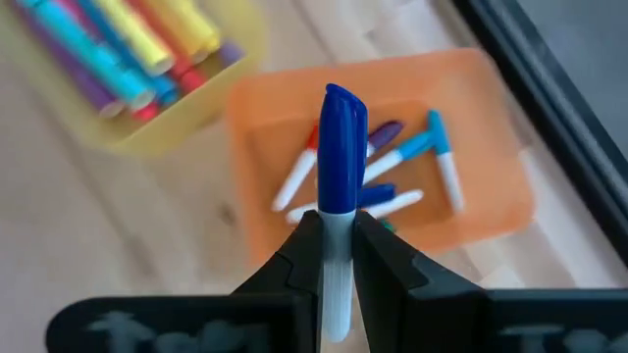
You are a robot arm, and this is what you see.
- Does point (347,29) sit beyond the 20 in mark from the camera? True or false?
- False
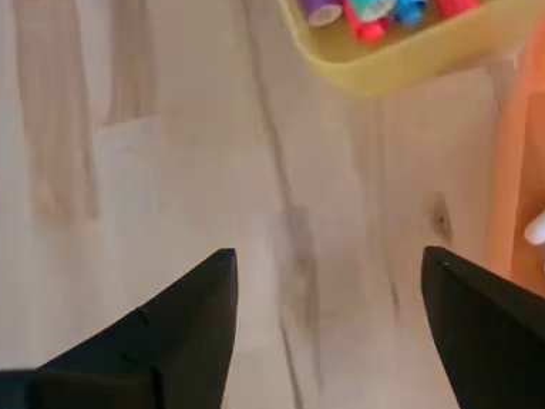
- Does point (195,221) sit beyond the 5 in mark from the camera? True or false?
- True
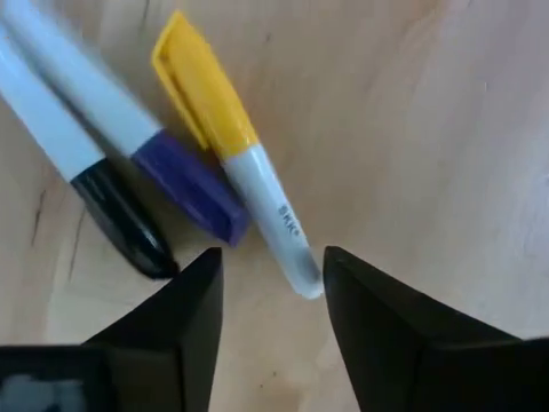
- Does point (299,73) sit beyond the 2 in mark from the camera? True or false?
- True
